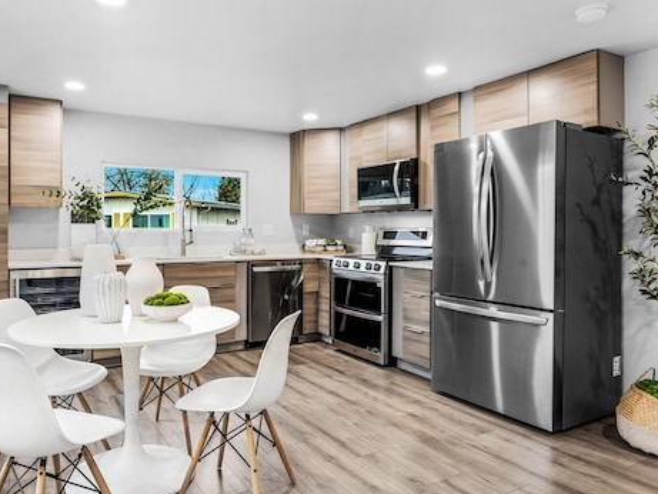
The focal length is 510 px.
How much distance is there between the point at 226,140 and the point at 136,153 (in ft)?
3.37

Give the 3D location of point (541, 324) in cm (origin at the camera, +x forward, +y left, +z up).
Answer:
(321, -126, -47)

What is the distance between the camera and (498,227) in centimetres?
343

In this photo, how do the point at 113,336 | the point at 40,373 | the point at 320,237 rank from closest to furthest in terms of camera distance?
the point at 113,336, the point at 40,373, the point at 320,237

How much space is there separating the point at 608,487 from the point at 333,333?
2.98m

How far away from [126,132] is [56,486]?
11.7 ft

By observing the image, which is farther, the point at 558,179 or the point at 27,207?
the point at 27,207

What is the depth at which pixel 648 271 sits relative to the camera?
10.6 ft

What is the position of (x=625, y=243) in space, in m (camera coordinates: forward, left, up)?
(3.58, -1.94, 0.03)

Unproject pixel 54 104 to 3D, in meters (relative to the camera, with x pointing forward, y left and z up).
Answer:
(4.22, 2.38, 1.24)

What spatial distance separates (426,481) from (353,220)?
3.74 metres

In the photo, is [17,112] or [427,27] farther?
[17,112]

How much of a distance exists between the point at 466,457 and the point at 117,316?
1962 millimetres

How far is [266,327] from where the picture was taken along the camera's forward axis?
5.19 m

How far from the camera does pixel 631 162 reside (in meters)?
3.56

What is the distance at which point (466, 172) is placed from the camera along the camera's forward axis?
144 inches

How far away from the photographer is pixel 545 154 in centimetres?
320

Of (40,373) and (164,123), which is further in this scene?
(164,123)

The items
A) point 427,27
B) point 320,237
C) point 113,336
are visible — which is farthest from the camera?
point 320,237

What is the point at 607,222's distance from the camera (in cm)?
346

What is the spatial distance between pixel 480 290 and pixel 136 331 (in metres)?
2.33

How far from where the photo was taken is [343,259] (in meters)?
5.06

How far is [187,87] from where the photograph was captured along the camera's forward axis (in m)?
4.02
